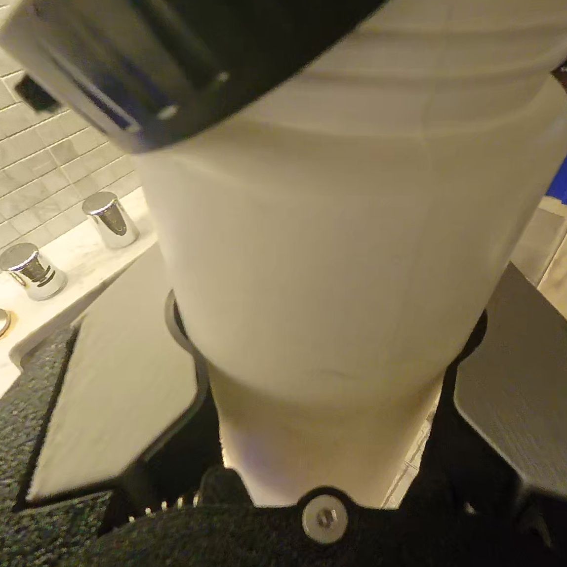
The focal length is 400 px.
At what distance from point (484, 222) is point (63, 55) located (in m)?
0.053

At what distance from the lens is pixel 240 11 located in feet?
0.112

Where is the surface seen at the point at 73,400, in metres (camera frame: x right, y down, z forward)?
(-0.037, 0.021, 0.077)

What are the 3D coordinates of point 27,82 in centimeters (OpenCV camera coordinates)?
(-4.4, -3.5, 7.4)

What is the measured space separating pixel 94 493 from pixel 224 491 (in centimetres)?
1.9

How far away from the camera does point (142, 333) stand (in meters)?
0.091

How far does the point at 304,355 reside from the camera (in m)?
0.063

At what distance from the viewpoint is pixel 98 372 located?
3.24 inches

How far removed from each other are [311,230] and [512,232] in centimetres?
3.1

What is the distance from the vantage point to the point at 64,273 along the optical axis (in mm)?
529

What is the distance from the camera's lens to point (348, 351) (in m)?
0.061

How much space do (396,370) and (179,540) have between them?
0.039 meters

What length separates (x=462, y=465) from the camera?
0.225ft

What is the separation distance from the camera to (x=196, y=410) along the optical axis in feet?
0.240

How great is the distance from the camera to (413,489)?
5.8cm

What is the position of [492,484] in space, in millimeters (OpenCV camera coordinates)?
(35, 33, 63)
